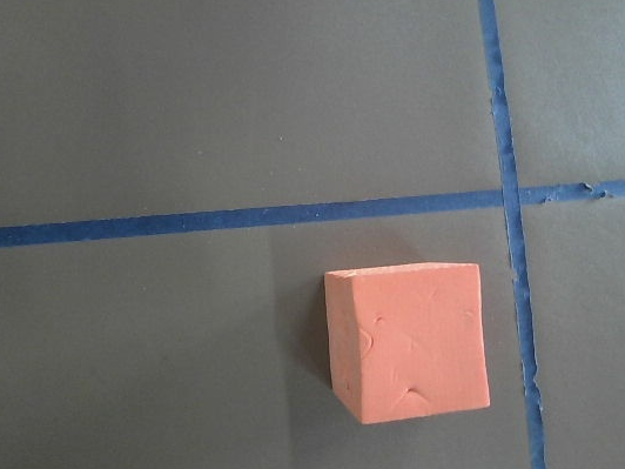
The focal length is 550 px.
(1) How far off is the spot at x=328, y=205 from whoever took this picture?
Solution: 29.8 cm.
(2) Which is further off, the spot at x=302, y=376 or the spot at x=370, y=309?
Solution: The spot at x=302, y=376.
(3) Estimate the camera's range to the spot at x=19, y=246.
Solution: 26.9 cm.
(4) Compute the depth of the spot at x=39, y=439 in camera coordinates.
Solution: 26.5 cm.
